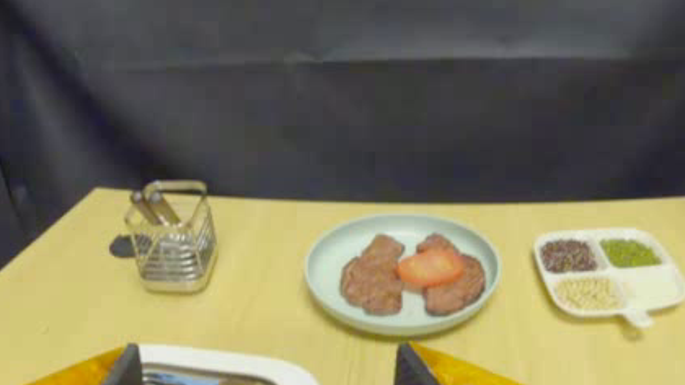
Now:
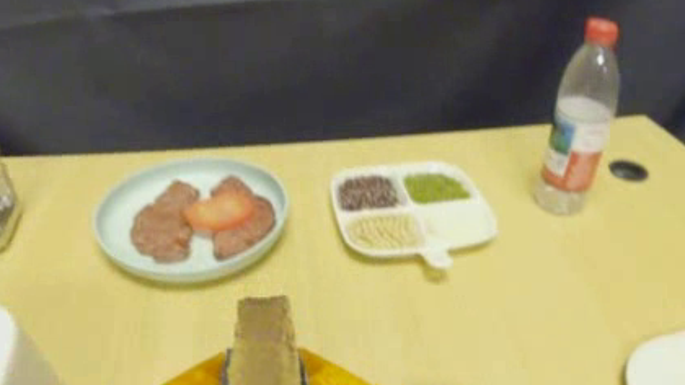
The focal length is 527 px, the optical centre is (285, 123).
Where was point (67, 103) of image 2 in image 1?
[262, 146]
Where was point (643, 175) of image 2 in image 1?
out of view
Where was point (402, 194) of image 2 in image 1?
[600, 258]
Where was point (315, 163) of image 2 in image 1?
[515, 224]
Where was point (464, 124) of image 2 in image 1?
[651, 191]
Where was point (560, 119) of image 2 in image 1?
out of view
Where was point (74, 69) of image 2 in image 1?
[273, 113]
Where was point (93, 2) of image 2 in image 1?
[299, 47]
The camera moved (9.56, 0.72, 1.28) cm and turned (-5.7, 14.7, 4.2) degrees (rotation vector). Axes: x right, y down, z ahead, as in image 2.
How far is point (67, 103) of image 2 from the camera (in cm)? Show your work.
In image 1: (262, 146)
Lens distortion: too large to triangulate
Estimated depth ≈ 76.5 cm
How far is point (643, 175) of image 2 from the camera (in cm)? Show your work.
In image 1: out of view, so can't triangulate
Estimated depth ≈ 57.2 cm
